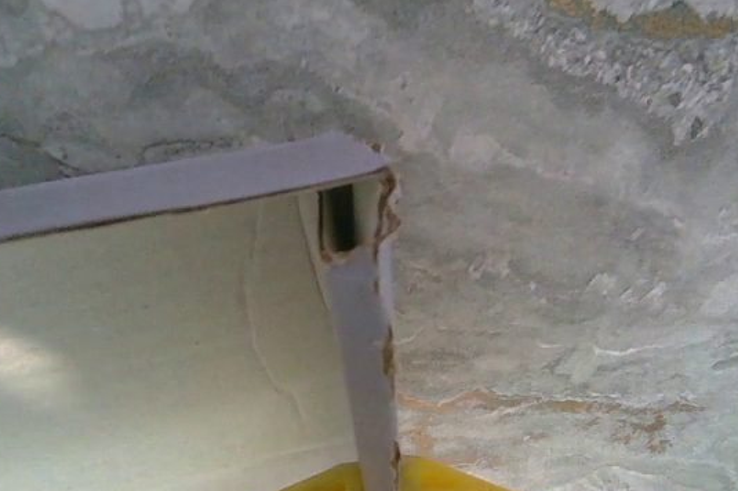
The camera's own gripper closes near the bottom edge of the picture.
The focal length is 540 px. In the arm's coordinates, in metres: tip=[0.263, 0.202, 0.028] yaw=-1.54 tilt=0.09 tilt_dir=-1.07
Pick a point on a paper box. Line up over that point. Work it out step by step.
Paper box: pixel (115, 404)
Where the gripper would land: (376, 424)
Gap right in the image ≈ -0.050 m
Gap up in the image ≈ 0.009 m
Image right, in the arm's axes = (cos(yaw), sin(yaw)) = (cos(-1.54), sin(-1.54)) = (0.031, -1.000)
Image up, in the arm's axes = (-sin(yaw), cos(yaw)) = (1.000, 0.031)
Move = gap right × image right + gap up × image up = -0.050 × (0.031, -1.000) + 0.009 × (1.000, 0.031) = (0.007, 0.050) m
Target = tip + move = (0.263, 0.202) + (0.007, 0.050) = (0.270, 0.252) m
Length of the move = √(0.007² + 0.050²) = 0.050 m
Already lined up (within 0.02 m)? 0.050 ≥ 0.02, so no
